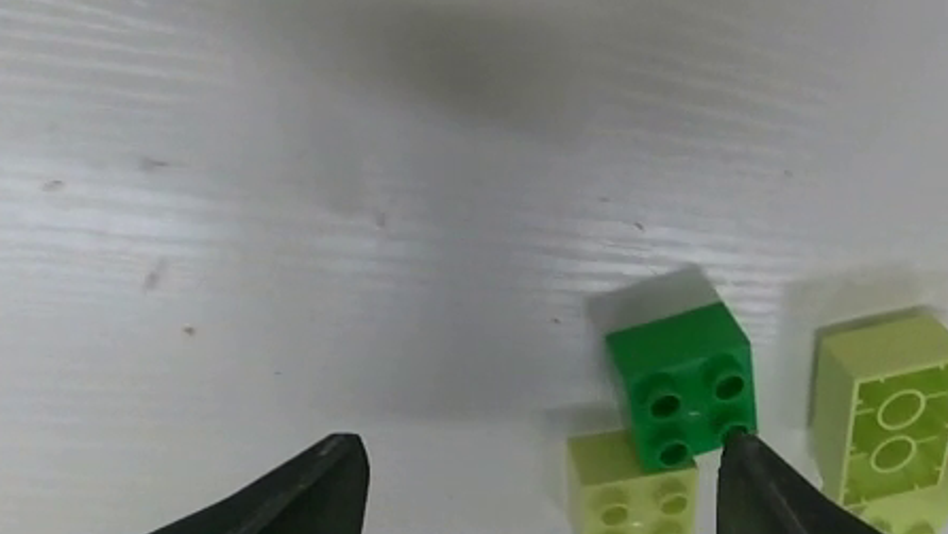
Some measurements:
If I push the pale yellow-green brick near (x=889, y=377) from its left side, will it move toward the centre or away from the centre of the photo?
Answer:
Away from the centre
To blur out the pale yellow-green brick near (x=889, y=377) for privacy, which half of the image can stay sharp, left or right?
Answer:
Left
